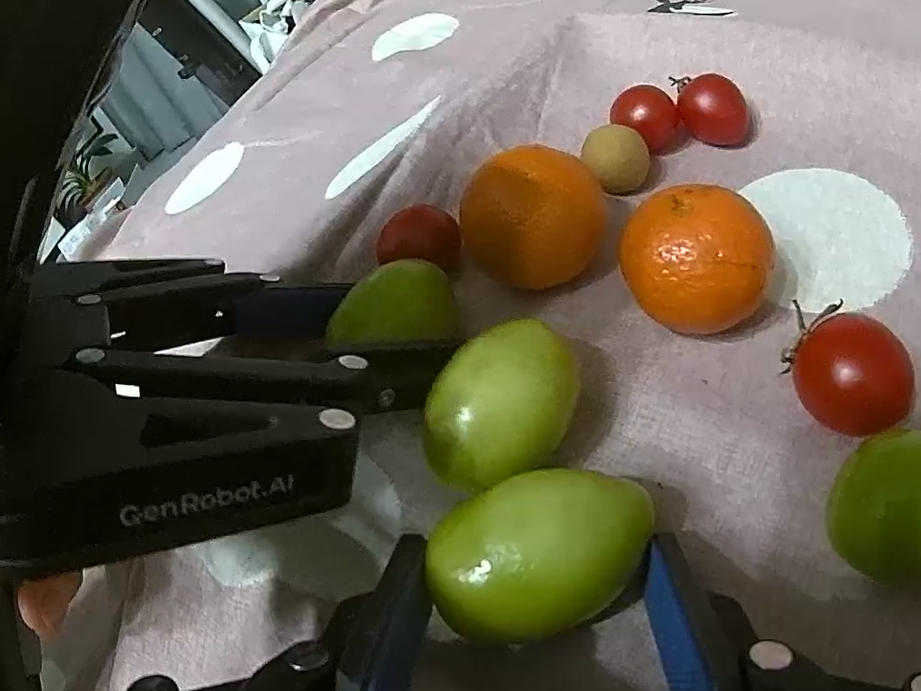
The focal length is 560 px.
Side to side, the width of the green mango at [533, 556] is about 32 millimeters.
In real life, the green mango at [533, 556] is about 49 millimeters long.
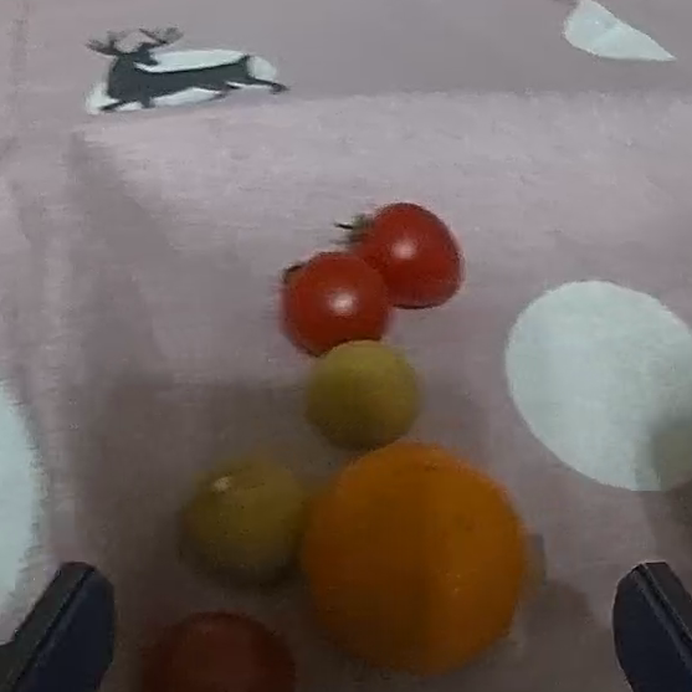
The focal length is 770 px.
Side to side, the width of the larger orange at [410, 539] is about 43 millimeters.
